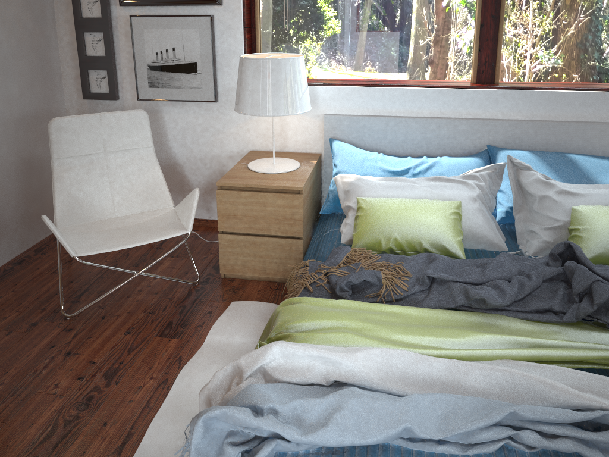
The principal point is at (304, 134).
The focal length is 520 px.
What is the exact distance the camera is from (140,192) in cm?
278

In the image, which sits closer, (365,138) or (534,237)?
(534,237)

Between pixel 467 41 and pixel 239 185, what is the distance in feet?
4.90

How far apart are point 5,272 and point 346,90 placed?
6.74ft

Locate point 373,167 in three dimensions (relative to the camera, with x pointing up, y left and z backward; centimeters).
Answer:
(-17, -36, -268)

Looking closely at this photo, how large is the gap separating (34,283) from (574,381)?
2.40 m

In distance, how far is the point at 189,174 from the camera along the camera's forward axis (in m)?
3.23

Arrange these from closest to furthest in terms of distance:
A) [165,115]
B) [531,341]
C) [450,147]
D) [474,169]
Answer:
[531,341] < [474,169] < [450,147] < [165,115]

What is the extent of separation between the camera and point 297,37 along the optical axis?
306cm

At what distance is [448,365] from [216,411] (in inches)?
25.1

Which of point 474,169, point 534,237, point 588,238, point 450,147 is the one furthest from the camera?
point 450,147

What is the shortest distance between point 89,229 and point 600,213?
2.32m

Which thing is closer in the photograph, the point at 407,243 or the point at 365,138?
the point at 407,243

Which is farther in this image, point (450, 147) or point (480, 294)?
point (450, 147)

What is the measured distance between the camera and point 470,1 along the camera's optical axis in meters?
2.85

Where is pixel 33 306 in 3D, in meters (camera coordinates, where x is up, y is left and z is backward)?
(-0.79, 1.25, -2.39)

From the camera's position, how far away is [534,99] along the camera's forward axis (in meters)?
2.77

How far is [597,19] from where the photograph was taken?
2.76m

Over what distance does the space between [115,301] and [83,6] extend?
5.63 ft

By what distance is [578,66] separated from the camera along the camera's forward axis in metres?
2.83

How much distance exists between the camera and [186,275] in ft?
8.77

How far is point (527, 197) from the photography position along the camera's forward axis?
7.78 feet

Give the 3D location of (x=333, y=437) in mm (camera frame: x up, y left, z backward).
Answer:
(-694, -66, -1188)
